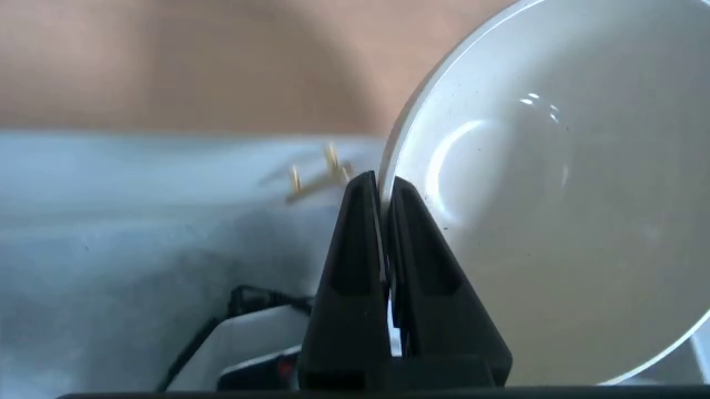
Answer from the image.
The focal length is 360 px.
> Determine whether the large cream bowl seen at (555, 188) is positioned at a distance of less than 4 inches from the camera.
no
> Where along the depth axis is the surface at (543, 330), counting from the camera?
The surface at (543, 330) sits 15.8 centimetres from the camera.
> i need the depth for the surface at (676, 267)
The surface at (676, 267) is at a depth of 14.9 centimetres.
